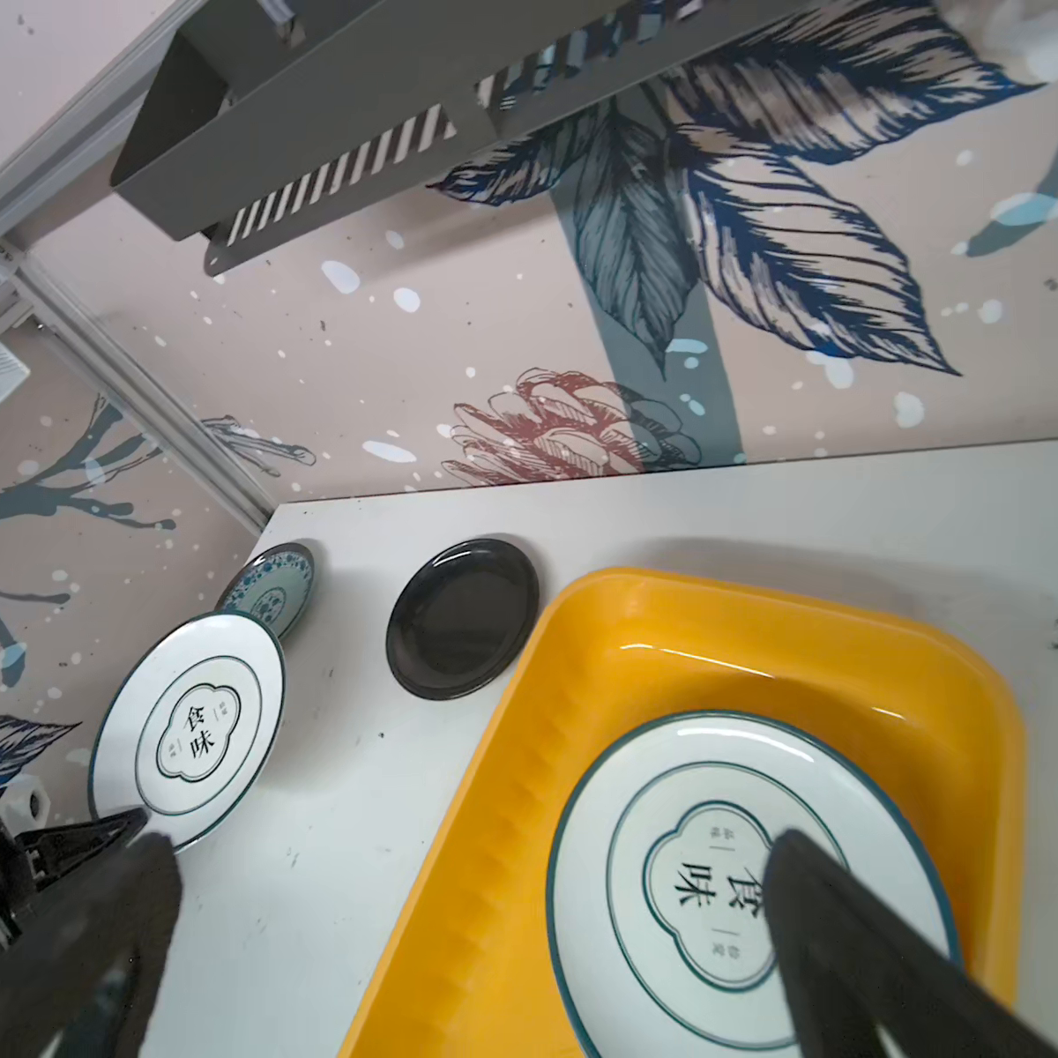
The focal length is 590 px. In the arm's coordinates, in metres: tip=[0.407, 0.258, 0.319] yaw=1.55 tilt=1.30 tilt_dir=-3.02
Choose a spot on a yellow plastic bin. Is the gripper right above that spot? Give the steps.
Yellow plastic bin: at (637, 606)
Spot straight below the gripper: below the image
Gap right in the image ≈ -0.002 m
Gap up in the image ≈ 0.224 m
Image right, in the arm's axes = (cos(yaw), sin(yaw)) = (cos(1.55), sin(1.55)) = (0.021, 1.000)
Image up, in the arm's axes = (-sin(yaw), cos(yaw)) = (-1.000, 0.021)
Move = gap right × image right + gap up × image up = -0.002 × (0.021, 1.000) + 0.224 × (-1.000, 0.021) = (-0.224, 0.003) m
Target = tip + move = (0.407, 0.258) + (-0.224, 0.003) = (0.183, 0.261) m
Length of the move = √((-0.224)² + 0.003²) = 0.224 m
Lined up (within 0.02 m)? 0.224 ≥ 0.02, so no
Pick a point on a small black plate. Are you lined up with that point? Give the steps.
Small black plate: at (462, 617)
Spot straight below the gripper: below the image
Gap right in the image ≈ -0.159 m
Gap up in the image ≈ 0.296 m
Image right, in the arm's axes = (cos(yaw), sin(yaw)) = (cos(1.55), sin(1.55)) = (0.021, 1.000)
Image up, in the arm's axes = (-sin(yaw), cos(yaw)) = (-1.000, 0.021)
Move = gap right × image right + gap up × image up = -0.159 × (0.021, 1.000) + 0.296 × (-1.000, 0.021) = (-0.299, -0.153) m
Target = tip + move = (0.407, 0.258) + (-0.299, -0.153) = (0.108, 0.105) m
Length of the move = √((-0.299)² + (-0.153)²) = 0.336 m
Lined up (within 0.02 m)? 0.336 ≥ 0.02, so no
